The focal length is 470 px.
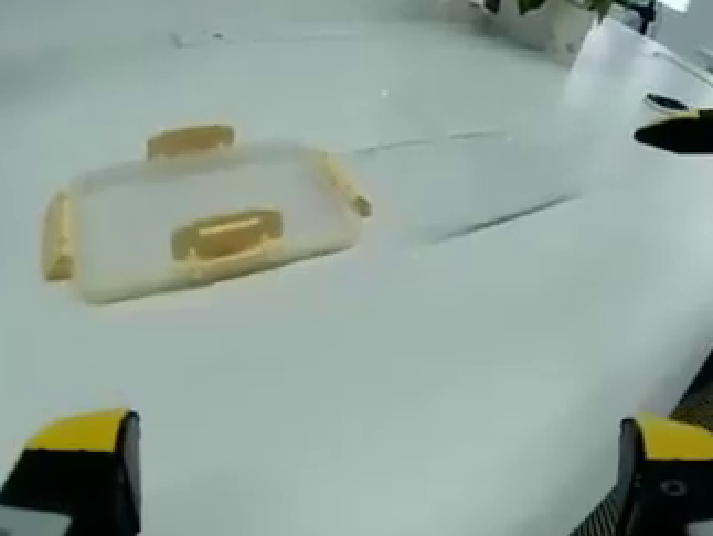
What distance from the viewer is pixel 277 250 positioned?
26.0 centimetres

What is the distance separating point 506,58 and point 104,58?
1.900 feet

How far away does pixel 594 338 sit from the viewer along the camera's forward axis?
0.848ft

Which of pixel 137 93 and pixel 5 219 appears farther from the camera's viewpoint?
pixel 137 93

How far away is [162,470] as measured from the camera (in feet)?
0.553

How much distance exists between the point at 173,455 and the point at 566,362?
206 mm

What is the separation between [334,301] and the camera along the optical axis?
251mm

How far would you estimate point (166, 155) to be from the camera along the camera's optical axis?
0.287 m

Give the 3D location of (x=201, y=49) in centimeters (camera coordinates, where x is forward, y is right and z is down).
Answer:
(47.8, -18.4, -24.7)

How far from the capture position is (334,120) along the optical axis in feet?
1.300

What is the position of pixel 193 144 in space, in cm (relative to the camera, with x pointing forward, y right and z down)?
(29.0, -11.0, -7.9)

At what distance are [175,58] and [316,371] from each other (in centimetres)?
40.2

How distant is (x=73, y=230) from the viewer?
0.250 metres

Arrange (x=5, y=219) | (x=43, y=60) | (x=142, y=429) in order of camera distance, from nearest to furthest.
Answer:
1. (x=142, y=429)
2. (x=5, y=219)
3. (x=43, y=60)

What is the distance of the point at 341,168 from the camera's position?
0.339 metres

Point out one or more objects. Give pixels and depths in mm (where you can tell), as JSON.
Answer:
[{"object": "big white table", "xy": [347, 429], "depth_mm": 200}, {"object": "clear food container", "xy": [199, 221]}]

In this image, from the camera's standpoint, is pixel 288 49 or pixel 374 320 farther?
pixel 288 49

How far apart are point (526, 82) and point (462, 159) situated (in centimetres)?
29.5
